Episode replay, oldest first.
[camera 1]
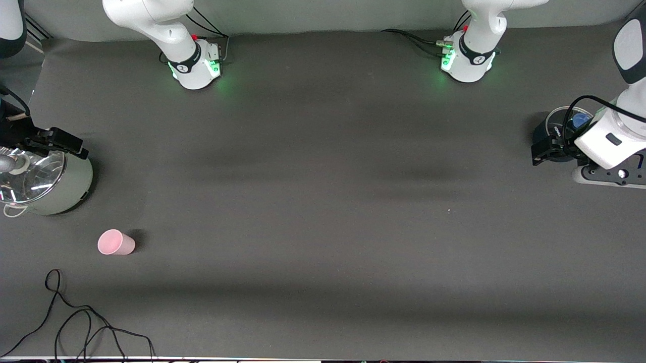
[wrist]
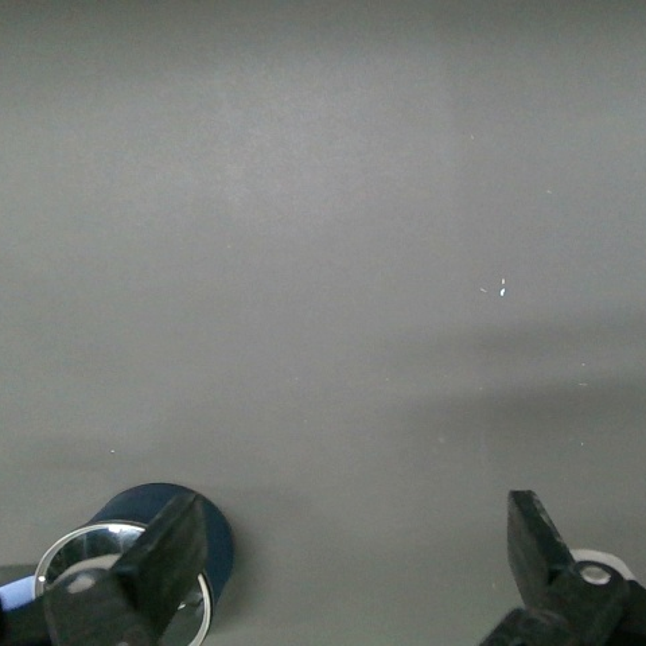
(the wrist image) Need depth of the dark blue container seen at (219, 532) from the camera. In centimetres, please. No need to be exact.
roughly 55 centimeters
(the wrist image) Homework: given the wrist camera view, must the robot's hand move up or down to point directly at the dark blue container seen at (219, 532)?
down
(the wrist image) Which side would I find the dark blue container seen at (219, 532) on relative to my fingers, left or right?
left
